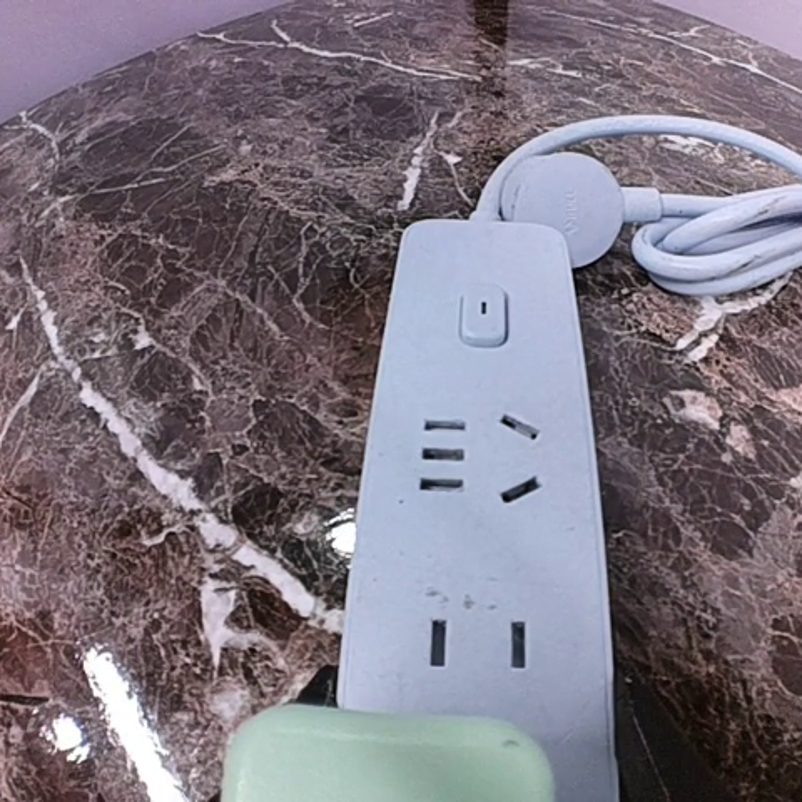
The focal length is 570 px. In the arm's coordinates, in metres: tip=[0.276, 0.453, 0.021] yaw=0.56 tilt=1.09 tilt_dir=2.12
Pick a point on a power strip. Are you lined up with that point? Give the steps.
Power strip: pixel (477, 610)
Where the gripper would land, going straight down: (476, 693)
Offset right in the picture ≈ -0.001 m
Offset up in the picture ≈ 0.011 m
Picture right, in the arm's axes = (cos(yaw), sin(yaw)) = (cos(0.56), sin(0.56)) = (0.847, 0.531)
Picture up, in the arm's axes = (-sin(yaw), cos(yaw)) = (-0.531, 0.847)
Move = offset right × picture right + offset up × picture up = -0.001 × (0.847, 0.531) + 0.011 × (-0.531, 0.847) = (-0.007, 0.009) m
New position = tip + move = (0.276, 0.453) + (-0.007, 0.009) = (0.269, 0.462) m
Length of the move = √((-0.007)² + 0.009²) = 0.011 m
Lined up (within 0.02 m)? 0.011 < 0.02, so yes
